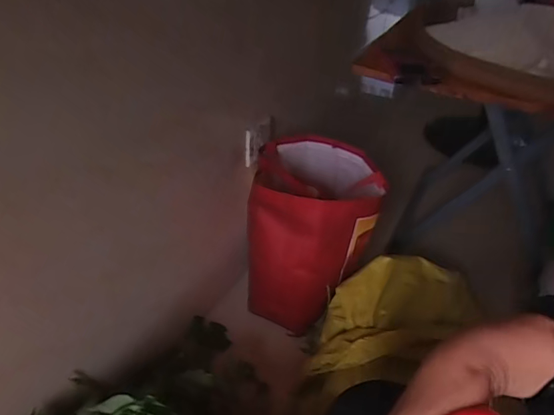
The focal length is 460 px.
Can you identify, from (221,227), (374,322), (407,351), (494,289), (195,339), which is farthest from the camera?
(494,289)

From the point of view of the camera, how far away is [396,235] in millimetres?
1565

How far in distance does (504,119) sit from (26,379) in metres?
1.088

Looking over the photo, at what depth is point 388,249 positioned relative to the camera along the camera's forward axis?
5.298ft

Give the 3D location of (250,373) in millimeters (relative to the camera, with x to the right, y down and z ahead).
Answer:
(-57, 359, 992)

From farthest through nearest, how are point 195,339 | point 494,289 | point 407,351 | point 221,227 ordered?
point 494,289 > point 221,227 > point 195,339 > point 407,351

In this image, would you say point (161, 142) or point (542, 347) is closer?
point (542, 347)

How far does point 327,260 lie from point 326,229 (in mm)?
95

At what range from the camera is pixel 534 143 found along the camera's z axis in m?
1.168

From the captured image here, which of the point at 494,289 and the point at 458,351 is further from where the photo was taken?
the point at 494,289

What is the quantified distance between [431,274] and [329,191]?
34.7cm

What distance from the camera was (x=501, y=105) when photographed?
3.340 ft

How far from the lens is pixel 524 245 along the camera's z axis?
1512 millimetres

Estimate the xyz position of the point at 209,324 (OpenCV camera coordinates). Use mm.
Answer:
(-166, 289, 1133)

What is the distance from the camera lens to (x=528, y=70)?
1011 mm

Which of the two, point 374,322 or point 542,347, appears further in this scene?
point 374,322

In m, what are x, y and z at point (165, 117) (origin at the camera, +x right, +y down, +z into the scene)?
(-0.256, -0.206, 1.052)

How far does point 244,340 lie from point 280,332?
0.312ft

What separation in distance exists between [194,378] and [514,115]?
904 mm

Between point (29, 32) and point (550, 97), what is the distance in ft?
3.495

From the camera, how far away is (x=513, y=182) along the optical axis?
4.269 ft

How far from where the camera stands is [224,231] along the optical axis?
126.1 cm

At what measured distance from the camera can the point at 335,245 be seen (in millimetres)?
1050
